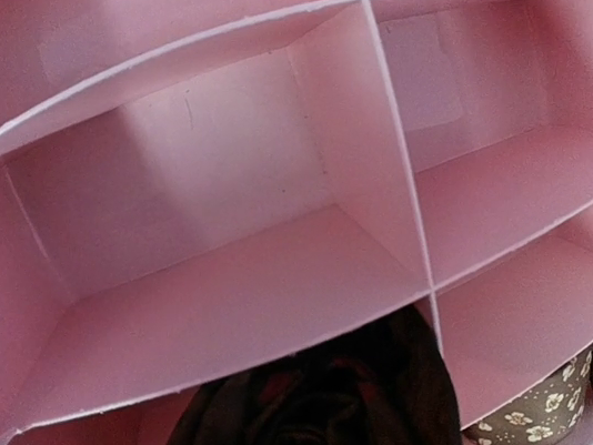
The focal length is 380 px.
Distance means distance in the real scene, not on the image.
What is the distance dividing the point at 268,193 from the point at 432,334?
0.073 metres

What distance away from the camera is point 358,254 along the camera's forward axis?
0.319 feet

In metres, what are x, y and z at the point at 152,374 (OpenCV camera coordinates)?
(-0.033, 0.035, 0.078)

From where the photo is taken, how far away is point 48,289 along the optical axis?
4.45 inches

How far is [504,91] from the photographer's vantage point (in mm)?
135

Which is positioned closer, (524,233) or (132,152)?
(524,233)

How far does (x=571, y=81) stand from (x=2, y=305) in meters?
0.218

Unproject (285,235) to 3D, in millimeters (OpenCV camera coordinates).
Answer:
(-3, 4, 122)

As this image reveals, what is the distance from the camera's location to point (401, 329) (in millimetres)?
82

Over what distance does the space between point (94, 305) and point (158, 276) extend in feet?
0.084

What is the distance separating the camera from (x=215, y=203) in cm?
12.6

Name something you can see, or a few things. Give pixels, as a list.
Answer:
- dark rolled tie (320,416)

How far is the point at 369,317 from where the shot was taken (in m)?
0.074

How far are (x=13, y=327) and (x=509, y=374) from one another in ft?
0.517

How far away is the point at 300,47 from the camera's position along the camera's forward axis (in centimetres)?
10.2

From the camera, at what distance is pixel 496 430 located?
123mm

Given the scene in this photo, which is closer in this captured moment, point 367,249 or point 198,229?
point 367,249
